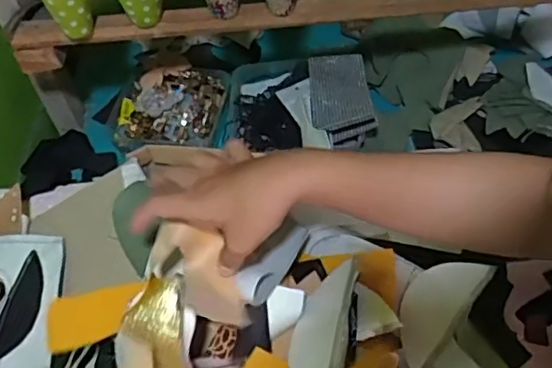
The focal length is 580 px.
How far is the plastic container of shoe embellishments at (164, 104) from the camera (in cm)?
89.4
